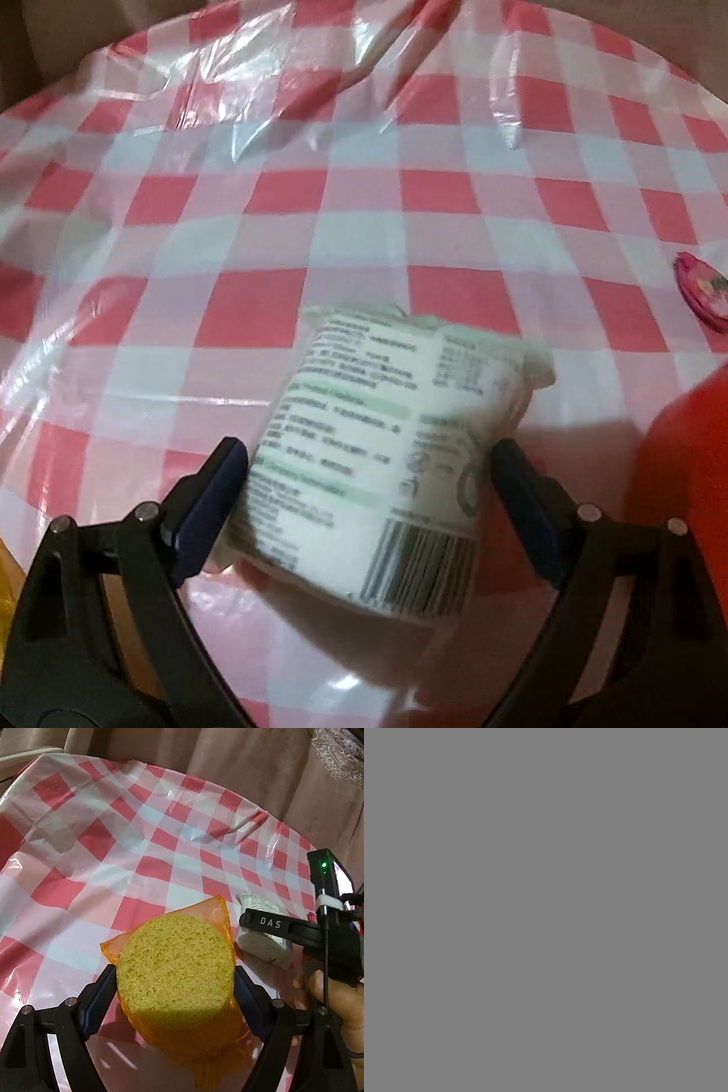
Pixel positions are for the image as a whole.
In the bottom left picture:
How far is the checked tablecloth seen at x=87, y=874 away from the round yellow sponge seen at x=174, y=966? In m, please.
~0.19 metres.

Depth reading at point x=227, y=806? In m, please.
~0.40 metres.

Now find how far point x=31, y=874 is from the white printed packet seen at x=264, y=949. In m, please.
~0.30 metres.

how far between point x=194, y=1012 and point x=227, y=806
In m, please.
~0.49 metres.

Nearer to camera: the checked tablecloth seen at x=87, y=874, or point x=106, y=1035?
Point x=106, y=1035.

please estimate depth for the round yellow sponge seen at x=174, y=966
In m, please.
~0.10 metres.

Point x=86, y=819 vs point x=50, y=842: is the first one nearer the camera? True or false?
False.

